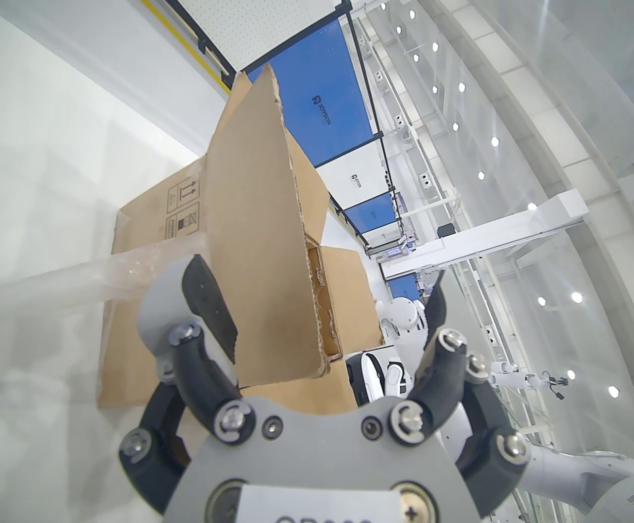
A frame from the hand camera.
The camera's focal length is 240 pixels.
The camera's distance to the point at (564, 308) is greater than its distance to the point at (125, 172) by 5.0m.
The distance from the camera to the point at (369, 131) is 2.8m.
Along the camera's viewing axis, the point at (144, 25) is 1.3m out.
